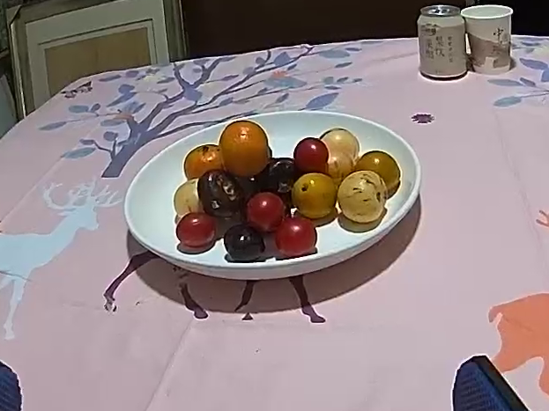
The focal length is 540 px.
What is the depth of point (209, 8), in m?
1.555
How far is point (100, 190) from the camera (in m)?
0.576
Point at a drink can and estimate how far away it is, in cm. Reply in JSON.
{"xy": [438, 26], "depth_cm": 63.7}
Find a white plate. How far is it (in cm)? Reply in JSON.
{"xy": [149, 209], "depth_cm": 48.4}
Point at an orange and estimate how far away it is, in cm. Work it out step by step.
Location: (242, 142)
Endpoints: (239, 120), (249, 176)
Size in pixels = √((249 − 239)² + (176 − 120)²) = 57 px
Physical size ≈ 4.7 cm
Depth = focal length × physical size / size in pixels = 540 × 4.7 / 57 = 44.5 cm
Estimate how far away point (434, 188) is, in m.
0.467
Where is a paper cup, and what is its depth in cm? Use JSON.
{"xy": [487, 23], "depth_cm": 62.3}
